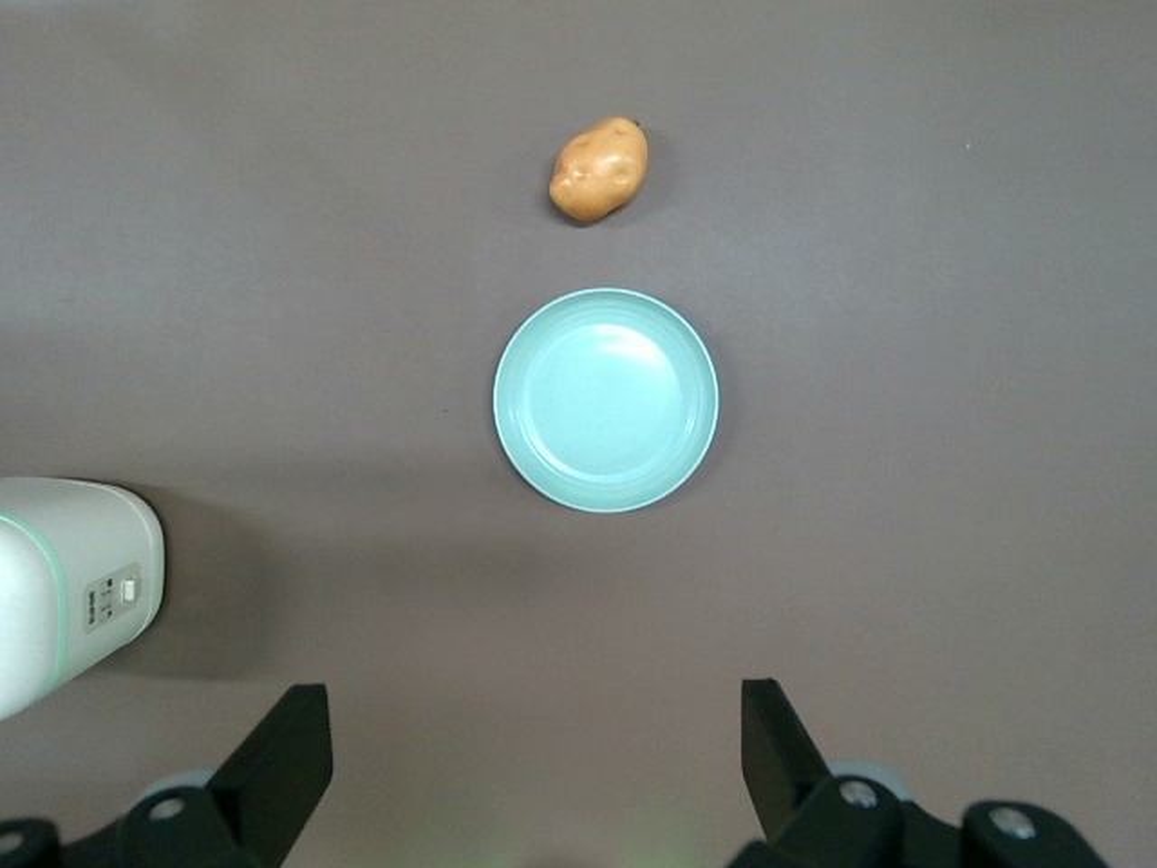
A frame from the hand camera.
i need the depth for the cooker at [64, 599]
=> approximately 527 millimeters
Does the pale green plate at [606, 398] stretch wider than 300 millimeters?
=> no
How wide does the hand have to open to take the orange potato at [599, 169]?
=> approximately 88 millimeters
